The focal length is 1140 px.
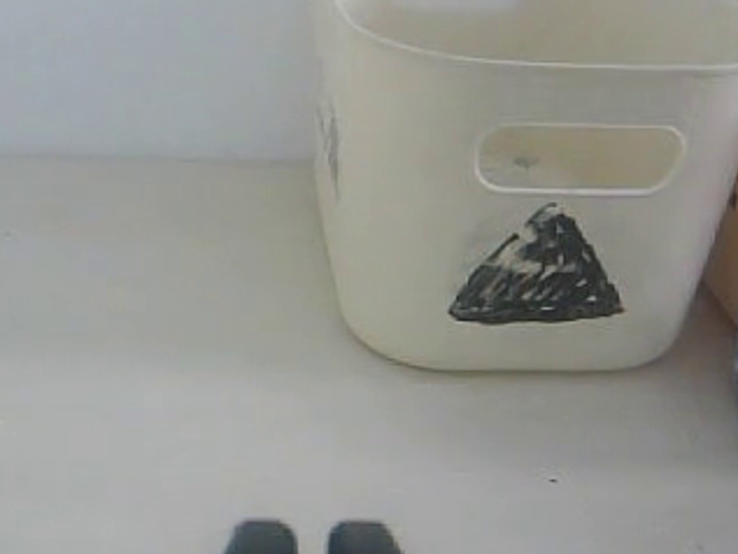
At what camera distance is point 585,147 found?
0.587 meters

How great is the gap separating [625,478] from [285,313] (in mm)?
177

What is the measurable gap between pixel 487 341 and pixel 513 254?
0.146 feet

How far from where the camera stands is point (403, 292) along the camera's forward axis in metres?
0.482

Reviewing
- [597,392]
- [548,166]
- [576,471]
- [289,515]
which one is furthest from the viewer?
[548,166]

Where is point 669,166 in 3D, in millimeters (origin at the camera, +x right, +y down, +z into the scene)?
(126, -46, 492)

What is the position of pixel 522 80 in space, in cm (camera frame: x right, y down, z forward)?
(5.5, -7.1, 42.0)

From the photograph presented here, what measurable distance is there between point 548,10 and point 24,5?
11.25 inches

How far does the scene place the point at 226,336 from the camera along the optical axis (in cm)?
51.5

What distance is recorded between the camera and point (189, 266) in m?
0.569

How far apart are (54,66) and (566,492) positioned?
1.250 feet

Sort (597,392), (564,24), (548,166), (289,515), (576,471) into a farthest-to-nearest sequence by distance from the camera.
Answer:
(564,24) → (548,166) → (597,392) → (576,471) → (289,515)

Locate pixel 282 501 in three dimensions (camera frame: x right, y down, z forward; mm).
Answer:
(-32, 82, 416)

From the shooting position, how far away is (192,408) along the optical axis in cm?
46.2

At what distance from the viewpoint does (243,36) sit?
2.125 ft

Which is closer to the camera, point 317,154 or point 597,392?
point 597,392

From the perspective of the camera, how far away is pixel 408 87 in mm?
430

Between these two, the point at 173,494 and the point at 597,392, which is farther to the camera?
the point at 597,392

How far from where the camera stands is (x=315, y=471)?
1.423ft

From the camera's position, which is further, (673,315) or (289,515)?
(673,315)

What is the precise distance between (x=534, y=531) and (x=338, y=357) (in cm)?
13.1

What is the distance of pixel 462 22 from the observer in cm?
65.5

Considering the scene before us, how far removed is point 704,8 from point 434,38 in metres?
0.170
